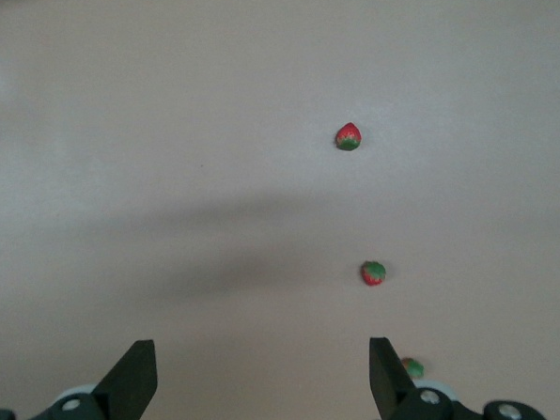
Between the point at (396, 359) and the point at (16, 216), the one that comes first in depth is the point at (396, 359).
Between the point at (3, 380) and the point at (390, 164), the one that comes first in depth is the point at (390, 164).
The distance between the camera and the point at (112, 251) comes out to 54.0 centimeters.
